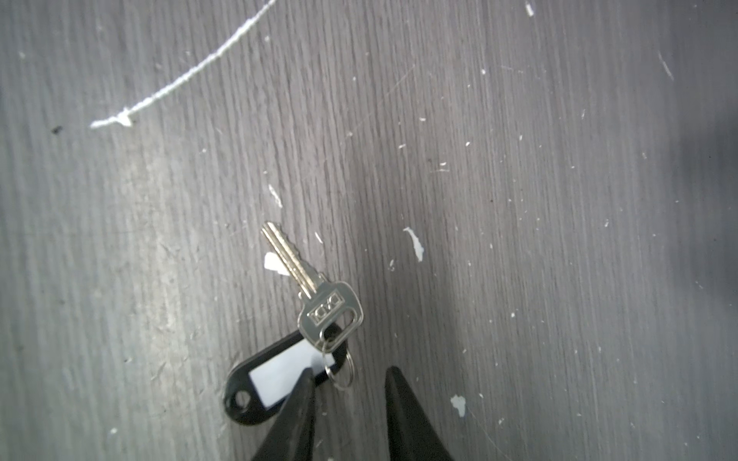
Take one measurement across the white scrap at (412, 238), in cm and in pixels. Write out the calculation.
True span ≈ 1.5 cm
Opposite edges: (407, 227), (422, 258)
Span in the image = √((422 - 407)² + (258 - 227)²) = 34 px
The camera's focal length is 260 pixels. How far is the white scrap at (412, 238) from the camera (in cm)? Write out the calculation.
Distance from the camera = focal length · true span / span in the image = 260 · 1.5 / 34 = 11.5 cm
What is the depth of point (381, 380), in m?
0.11
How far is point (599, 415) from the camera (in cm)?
14.8
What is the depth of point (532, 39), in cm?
13.8
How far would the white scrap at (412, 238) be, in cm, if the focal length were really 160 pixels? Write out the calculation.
Distance from the camera = focal length · true span / span in the image = 160 · 1.5 / 34 = 7.1 cm
